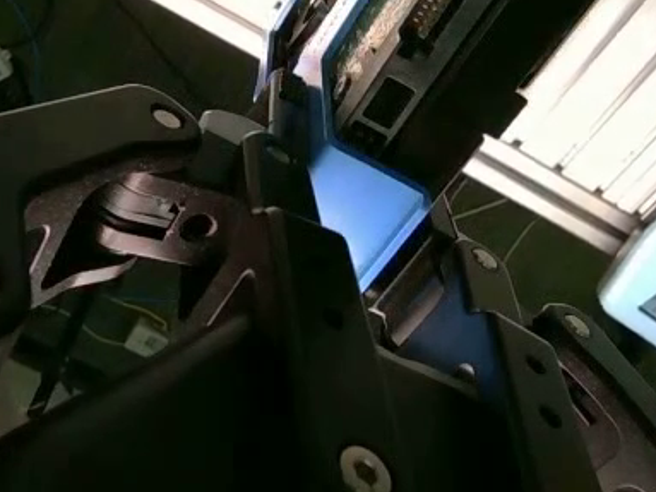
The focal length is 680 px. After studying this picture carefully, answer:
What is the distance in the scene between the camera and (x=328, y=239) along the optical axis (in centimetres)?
9.8

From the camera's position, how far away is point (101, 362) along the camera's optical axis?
1.69m

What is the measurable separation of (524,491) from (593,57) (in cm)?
44.1

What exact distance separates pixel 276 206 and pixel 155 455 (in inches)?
1.80

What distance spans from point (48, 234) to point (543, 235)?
1.57 meters

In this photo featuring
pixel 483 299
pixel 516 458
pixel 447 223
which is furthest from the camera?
pixel 447 223

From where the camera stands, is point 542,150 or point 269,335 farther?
point 542,150

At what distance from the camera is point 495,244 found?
62.08 inches

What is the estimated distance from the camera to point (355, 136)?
0.13m

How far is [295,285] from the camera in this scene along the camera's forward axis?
0.279ft

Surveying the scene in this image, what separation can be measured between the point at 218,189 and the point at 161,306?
152.5 cm

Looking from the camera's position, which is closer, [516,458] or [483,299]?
[516,458]

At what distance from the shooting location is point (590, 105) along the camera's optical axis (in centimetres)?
48.2

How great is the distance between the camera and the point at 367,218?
0.13 m

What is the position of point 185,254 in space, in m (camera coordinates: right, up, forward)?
(-0.024, -0.001, 0.111)

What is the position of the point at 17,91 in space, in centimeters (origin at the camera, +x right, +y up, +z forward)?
(-62.4, 30.9, 130.6)

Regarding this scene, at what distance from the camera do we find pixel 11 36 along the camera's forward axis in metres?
1.26

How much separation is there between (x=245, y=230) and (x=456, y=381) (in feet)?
0.12

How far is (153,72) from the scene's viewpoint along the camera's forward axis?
1309 mm

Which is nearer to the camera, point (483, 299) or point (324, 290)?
point (324, 290)

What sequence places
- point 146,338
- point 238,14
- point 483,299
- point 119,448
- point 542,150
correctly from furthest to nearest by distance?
point 146,338
point 542,150
point 238,14
point 483,299
point 119,448

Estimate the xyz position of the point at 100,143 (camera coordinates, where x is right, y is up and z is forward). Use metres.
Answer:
(-0.032, 0.015, 0.093)

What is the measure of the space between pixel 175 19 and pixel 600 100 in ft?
3.18
